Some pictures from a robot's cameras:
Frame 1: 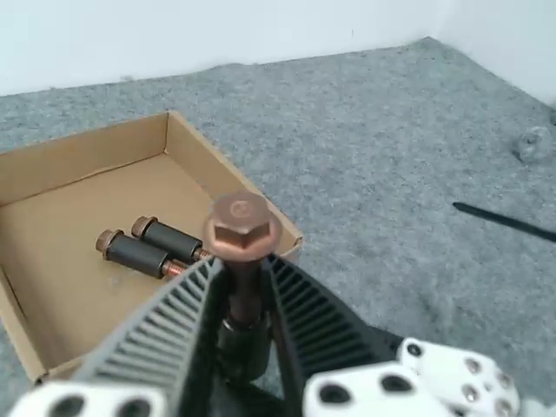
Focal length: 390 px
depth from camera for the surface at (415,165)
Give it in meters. Somewhere near 0.447 metres.
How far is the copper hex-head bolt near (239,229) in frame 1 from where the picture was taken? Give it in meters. Somewhere near 0.109 metres.
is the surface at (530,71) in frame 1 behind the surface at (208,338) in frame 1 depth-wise Yes
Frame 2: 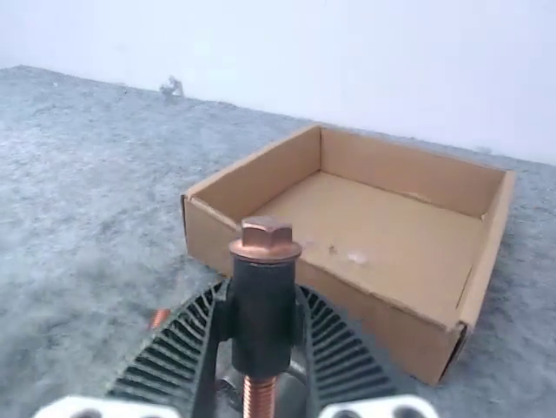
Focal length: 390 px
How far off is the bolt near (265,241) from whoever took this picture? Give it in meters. Somewhere near 0.112 metres.
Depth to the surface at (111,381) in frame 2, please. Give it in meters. Looks like 0.081 metres.
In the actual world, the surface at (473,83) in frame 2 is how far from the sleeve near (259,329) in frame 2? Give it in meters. That's roughly 0.373 metres.
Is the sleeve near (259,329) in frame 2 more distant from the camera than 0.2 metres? No
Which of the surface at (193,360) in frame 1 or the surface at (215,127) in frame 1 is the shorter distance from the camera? That's the surface at (193,360) in frame 1.
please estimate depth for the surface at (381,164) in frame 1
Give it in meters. About 0.440 metres from the camera.
